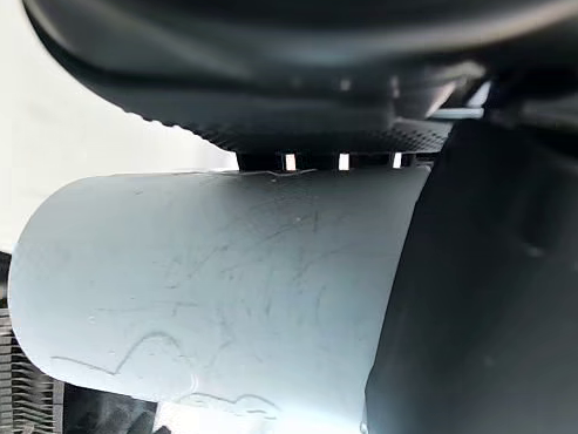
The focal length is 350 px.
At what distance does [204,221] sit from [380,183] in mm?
41

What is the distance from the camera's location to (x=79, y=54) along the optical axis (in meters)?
0.055

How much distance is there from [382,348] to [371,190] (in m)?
0.033

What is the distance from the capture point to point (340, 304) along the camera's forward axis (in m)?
0.066

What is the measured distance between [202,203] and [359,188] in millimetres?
38

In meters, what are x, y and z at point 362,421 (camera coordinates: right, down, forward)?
(0.015, 0.042, 0.067)

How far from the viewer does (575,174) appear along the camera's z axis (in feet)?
0.131

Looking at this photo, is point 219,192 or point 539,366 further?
point 219,192

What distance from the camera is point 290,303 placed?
7.0cm

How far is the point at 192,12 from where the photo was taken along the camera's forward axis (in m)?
0.046

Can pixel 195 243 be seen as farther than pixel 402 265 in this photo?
Yes

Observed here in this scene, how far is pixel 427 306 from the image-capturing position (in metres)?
0.052

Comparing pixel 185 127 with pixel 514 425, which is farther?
pixel 185 127

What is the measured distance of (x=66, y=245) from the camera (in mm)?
98

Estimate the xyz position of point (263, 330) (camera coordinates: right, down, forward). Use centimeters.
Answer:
(-0.5, 2.4, 7.3)

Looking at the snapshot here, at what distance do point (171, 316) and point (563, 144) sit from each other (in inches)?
3.19

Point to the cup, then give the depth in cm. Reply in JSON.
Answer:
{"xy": [219, 283], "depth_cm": 7.7}

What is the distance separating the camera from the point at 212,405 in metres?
0.085
